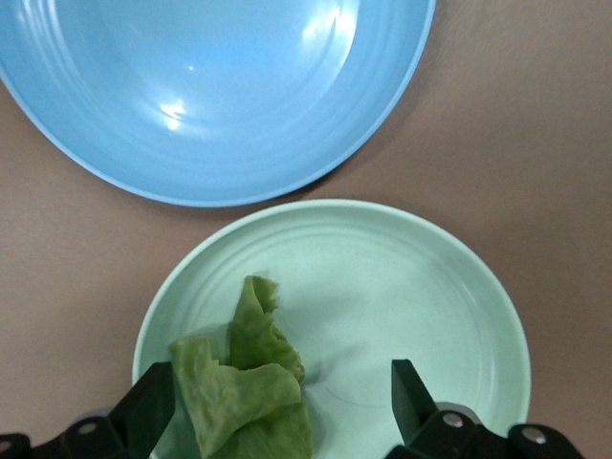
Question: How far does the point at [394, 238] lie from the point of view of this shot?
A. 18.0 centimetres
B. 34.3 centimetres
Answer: A. 18.0 centimetres

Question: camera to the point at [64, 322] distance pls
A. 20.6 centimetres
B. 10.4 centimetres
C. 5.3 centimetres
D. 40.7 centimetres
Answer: A. 20.6 centimetres

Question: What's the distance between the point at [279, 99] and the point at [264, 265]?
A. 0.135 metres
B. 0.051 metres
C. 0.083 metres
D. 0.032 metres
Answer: C. 0.083 metres

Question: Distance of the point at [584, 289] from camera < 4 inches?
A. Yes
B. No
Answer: B. No

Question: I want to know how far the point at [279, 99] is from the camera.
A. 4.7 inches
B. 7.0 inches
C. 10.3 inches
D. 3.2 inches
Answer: B. 7.0 inches

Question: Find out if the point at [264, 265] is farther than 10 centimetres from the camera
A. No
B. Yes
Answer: B. Yes

